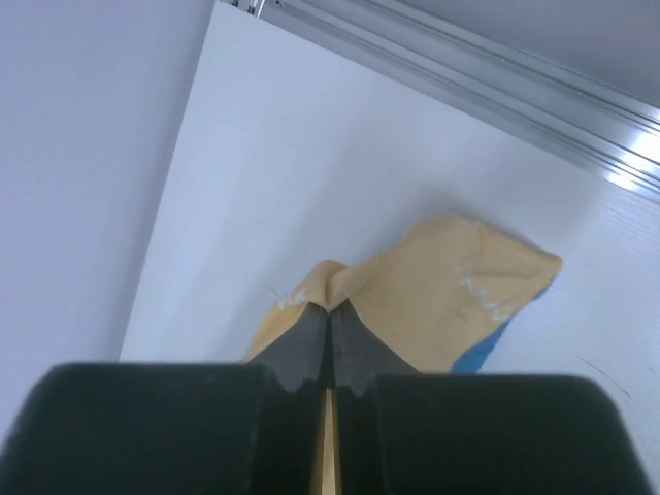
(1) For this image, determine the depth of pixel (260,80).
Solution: Maybe 18.9 inches.
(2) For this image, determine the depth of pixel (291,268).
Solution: Maybe 19.3 inches.
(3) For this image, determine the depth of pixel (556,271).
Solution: Maybe 13.3 inches.
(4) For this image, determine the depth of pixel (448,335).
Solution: Maybe 14.6 inches.
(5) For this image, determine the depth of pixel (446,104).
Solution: Maybe 14.8 inches.
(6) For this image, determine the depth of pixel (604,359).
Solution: Maybe 13.1 inches.
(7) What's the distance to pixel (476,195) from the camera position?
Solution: It's about 14.4 inches away.
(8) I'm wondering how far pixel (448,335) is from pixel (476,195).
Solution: Looks like 5.2 inches.
